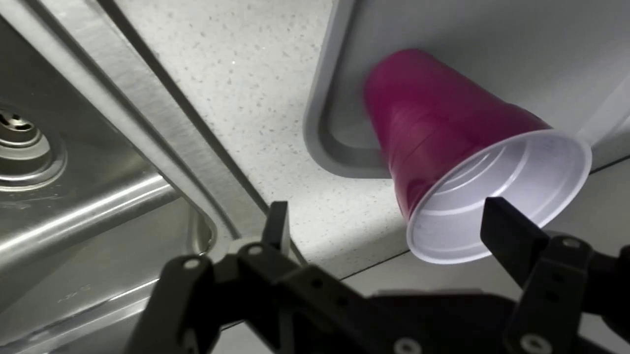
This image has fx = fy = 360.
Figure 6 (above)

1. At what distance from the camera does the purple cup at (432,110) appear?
~0.182m
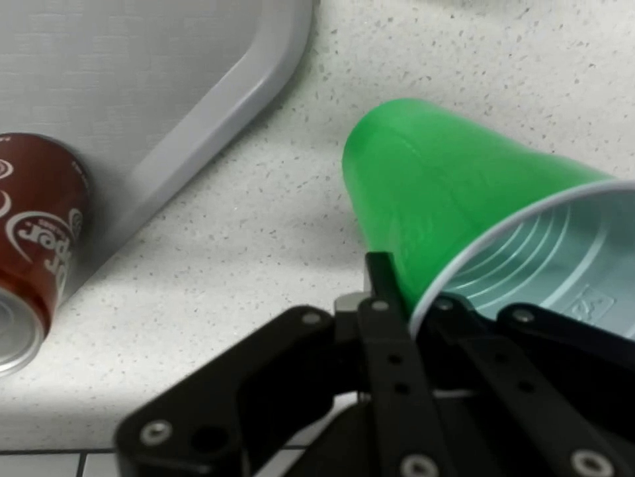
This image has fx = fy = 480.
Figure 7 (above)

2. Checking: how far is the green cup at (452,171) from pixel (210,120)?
~0.131m
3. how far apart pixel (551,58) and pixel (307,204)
~0.155m
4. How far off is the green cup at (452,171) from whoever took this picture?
~0.152m
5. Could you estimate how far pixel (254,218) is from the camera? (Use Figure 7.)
~0.291m
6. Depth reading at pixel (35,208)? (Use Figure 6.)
~0.404m
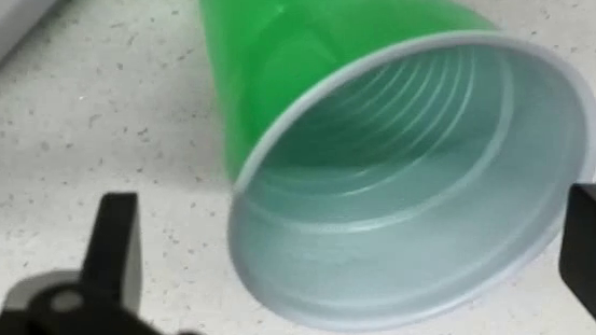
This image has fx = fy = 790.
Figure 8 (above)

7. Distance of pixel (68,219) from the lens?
~0.316m
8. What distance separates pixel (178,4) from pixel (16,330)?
~0.179m
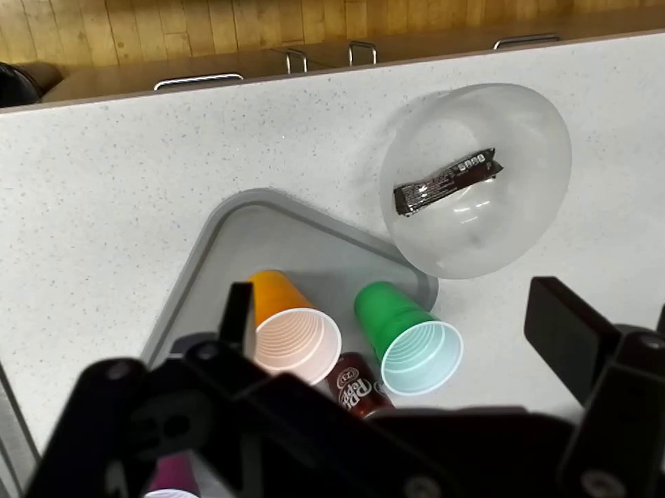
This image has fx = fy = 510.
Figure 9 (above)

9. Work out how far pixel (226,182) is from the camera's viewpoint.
~0.504m
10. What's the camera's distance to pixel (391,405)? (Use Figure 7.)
~0.084m
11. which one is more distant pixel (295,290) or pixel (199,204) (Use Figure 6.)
pixel (199,204)
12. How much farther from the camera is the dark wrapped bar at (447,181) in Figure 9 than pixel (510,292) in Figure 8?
0.135m
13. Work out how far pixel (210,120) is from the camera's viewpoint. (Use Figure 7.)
~0.235m
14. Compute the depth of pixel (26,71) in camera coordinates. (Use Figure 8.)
~0.268m
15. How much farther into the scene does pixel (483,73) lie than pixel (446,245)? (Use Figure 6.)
~0.059m
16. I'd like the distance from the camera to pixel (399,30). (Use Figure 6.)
~0.229m
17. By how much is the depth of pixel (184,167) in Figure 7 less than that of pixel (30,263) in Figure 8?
0.082m
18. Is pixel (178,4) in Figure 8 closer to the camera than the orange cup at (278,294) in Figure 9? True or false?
true
